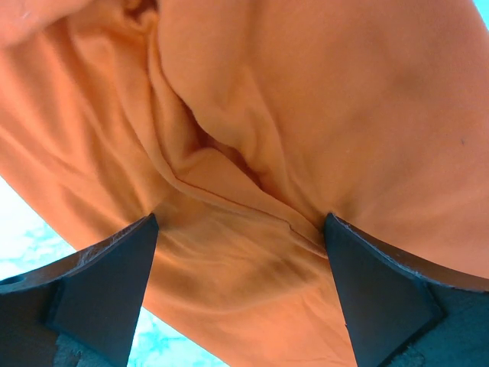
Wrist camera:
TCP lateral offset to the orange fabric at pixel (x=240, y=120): 0.001 metres right
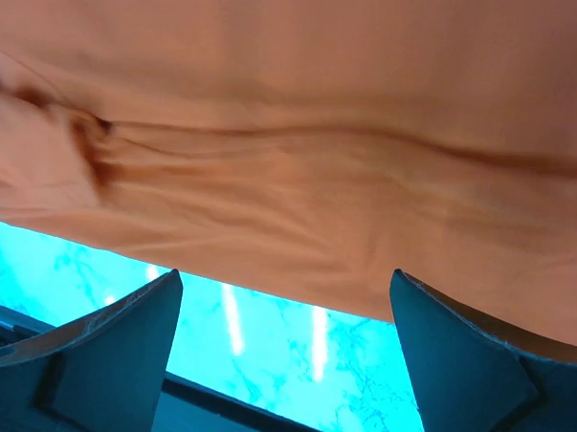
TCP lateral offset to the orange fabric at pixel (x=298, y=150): 0.007 metres right
